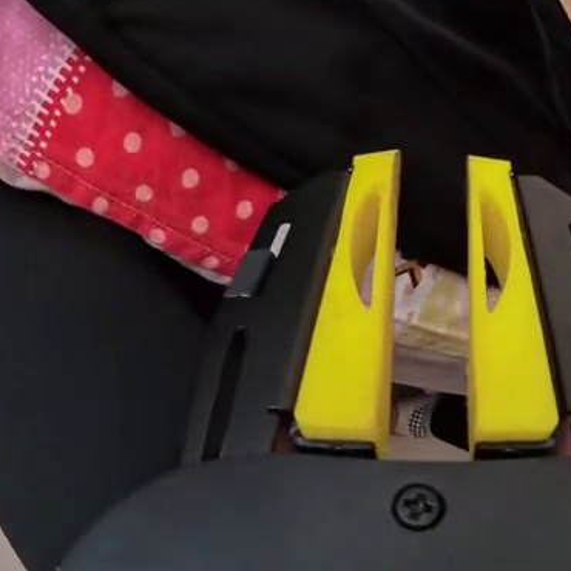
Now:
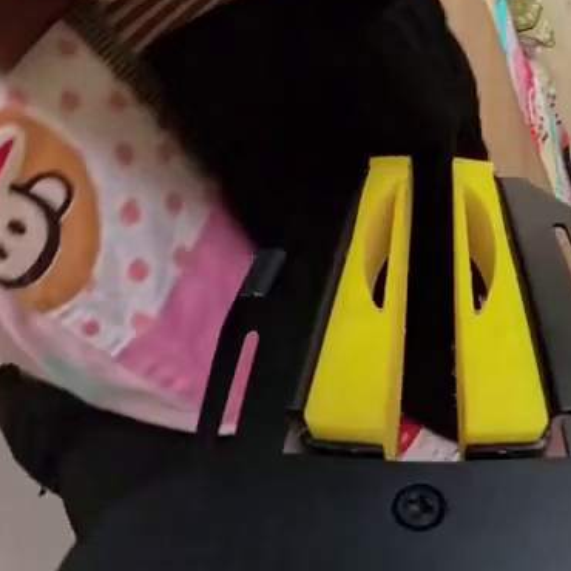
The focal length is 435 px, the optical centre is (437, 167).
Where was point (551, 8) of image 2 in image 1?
out of view
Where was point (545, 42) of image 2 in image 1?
out of view
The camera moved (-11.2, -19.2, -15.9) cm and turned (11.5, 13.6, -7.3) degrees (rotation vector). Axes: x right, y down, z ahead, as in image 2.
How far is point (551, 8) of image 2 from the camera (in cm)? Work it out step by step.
In image 1: out of view, so can't triangulate
Depth by eye ≈ 204.1 cm
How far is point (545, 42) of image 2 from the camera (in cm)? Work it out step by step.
In image 1: out of view, so can't triangulate
Depth by eye ≈ 190.6 cm
